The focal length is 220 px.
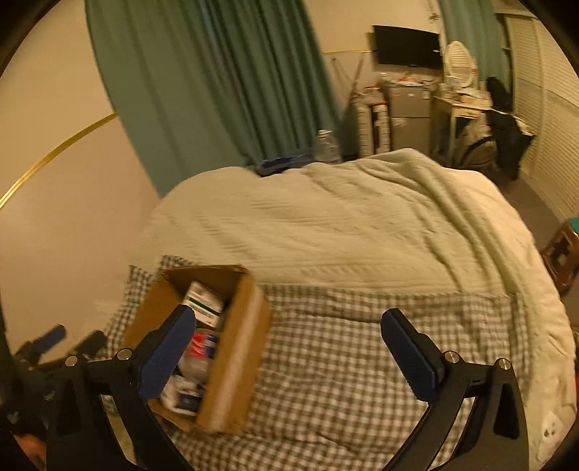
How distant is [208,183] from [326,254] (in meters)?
0.548

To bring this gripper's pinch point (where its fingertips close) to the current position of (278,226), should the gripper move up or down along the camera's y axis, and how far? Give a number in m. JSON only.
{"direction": "up", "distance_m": 0.081}

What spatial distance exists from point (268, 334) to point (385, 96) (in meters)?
1.899

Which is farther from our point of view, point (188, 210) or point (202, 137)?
point (202, 137)

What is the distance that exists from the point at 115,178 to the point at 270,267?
677 mm

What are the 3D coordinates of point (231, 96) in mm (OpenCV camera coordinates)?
(-512, -1282, 1599)

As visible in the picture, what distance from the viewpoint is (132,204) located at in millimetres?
700

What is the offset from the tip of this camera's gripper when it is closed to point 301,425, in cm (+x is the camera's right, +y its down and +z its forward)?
(1.6, 22.9, 11.6)

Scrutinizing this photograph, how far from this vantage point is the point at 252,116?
189.6cm

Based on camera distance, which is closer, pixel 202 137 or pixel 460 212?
pixel 460 212

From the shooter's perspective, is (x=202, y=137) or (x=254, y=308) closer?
(x=254, y=308)

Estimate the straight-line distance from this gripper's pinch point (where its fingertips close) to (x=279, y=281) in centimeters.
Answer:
33.1

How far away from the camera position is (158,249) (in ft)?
1.858

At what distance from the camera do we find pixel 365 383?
29.1 cm

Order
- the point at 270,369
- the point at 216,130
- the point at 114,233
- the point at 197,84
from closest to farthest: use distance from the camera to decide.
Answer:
the point at 270,369 < the point at 114,233 < the point at 197,84 < the point at 216,130

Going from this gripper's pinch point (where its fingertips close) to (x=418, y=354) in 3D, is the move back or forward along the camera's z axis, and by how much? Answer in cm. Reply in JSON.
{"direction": "back", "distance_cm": 6.1}

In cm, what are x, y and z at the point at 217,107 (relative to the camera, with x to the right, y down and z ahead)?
(-54.8, -103.0, 141.0)

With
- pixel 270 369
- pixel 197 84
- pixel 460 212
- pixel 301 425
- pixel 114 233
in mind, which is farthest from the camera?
pixel 197 84

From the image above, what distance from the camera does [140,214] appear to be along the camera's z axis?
0.743 meters

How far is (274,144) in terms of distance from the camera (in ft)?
6.889

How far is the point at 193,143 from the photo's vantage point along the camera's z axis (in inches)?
46.33

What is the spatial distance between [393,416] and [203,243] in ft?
1.916

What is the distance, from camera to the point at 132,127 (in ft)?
2.382

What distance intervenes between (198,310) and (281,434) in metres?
0.261

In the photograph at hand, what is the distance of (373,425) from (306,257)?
34.8cm

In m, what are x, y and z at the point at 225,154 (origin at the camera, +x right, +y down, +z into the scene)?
(-0.474, -0.663, 1.524)

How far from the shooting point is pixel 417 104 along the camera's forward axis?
1.366 meters
